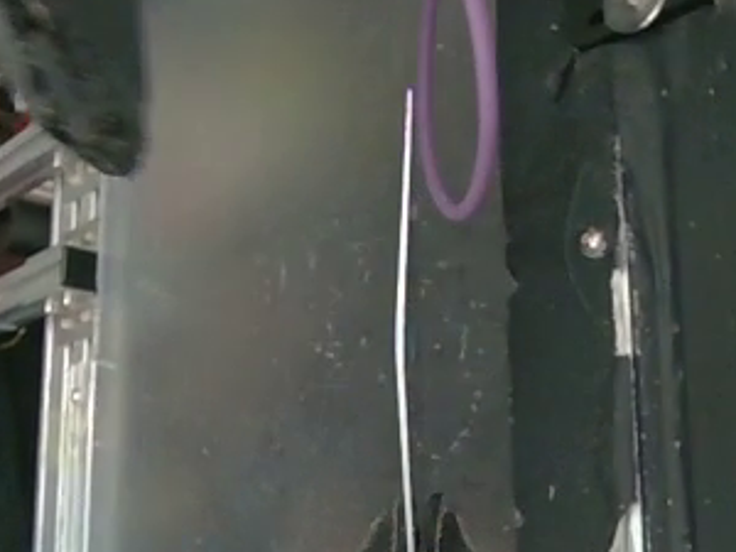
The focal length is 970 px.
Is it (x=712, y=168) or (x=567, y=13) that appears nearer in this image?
(x=712, y=168)

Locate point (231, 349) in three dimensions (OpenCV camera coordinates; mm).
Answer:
(-80, 44, 579)

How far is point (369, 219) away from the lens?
505mm

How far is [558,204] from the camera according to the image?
41.1cm

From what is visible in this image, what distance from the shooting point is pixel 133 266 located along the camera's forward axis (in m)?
0.691

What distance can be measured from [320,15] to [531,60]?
0.175 metres

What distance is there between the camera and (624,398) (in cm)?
36.6

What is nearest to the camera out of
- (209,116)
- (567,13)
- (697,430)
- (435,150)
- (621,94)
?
(697,430)

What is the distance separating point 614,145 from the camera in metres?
0.395

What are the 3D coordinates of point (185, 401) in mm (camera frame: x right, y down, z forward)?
(-113, 79, 610)

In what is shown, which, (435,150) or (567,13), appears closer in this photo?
(567,13)

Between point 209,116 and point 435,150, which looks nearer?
point 435,150

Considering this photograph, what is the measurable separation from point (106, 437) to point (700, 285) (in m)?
0.456

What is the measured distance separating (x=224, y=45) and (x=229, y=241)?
5.31 inches

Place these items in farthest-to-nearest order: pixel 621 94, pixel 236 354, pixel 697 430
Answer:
pixel 236 354, pixel 621 94, pixel 697 430

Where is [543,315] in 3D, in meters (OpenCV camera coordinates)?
(0.074, 0.017, 0.405)

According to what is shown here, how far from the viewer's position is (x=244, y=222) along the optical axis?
0.595 meters

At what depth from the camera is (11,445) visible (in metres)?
0.843

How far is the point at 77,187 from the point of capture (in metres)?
0.773

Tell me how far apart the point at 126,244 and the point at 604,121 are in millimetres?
407

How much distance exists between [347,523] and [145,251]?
28.9cm

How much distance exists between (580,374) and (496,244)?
0.257ft

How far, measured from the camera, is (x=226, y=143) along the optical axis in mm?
627
